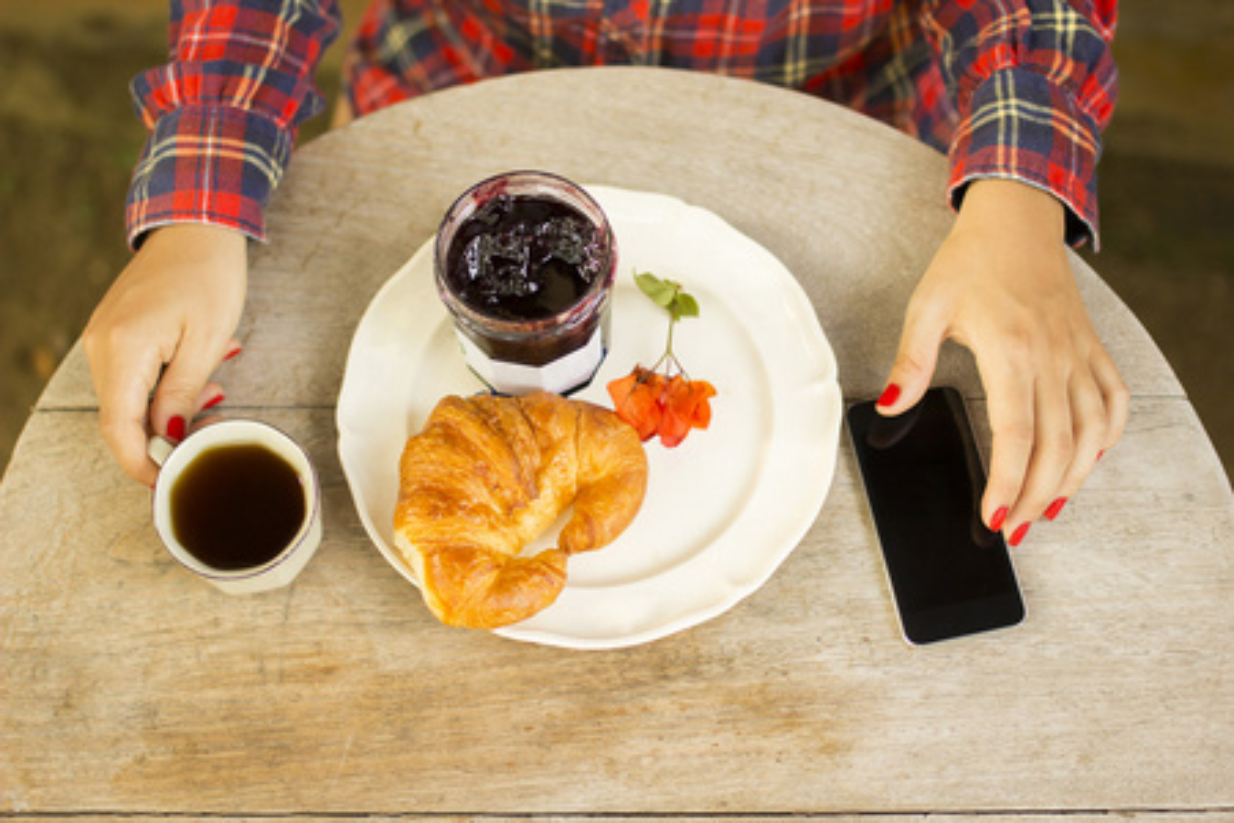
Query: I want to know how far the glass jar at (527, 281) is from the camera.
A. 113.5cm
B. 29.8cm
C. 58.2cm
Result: C
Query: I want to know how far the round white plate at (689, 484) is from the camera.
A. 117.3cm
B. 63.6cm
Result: B
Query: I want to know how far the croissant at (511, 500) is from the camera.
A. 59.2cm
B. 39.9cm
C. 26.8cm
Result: A
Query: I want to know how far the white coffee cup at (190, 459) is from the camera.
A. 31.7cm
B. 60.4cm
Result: B
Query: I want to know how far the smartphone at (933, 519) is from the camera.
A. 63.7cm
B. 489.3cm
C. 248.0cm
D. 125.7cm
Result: A
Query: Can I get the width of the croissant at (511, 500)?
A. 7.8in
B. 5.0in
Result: B
